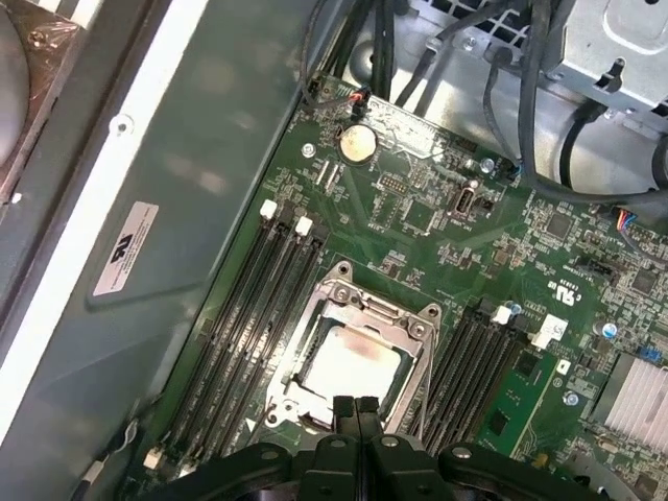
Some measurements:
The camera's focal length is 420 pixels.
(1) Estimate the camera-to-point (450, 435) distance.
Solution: ~23 centimetres
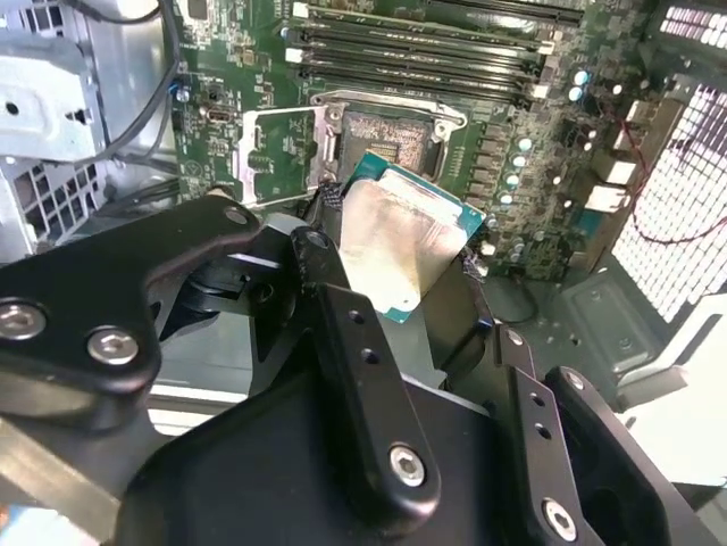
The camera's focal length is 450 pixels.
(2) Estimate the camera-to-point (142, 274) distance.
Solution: ~7 centimetres
